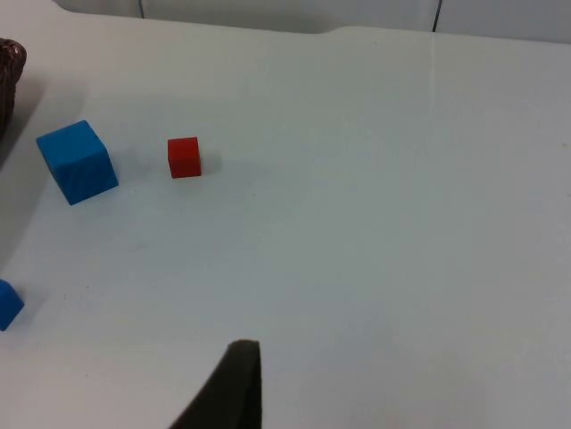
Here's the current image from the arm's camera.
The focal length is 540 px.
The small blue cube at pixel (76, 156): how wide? Maybe 2.0 in.
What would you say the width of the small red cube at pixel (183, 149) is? Approximately 1.2 in.
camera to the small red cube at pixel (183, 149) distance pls I'd say 21.1 in.
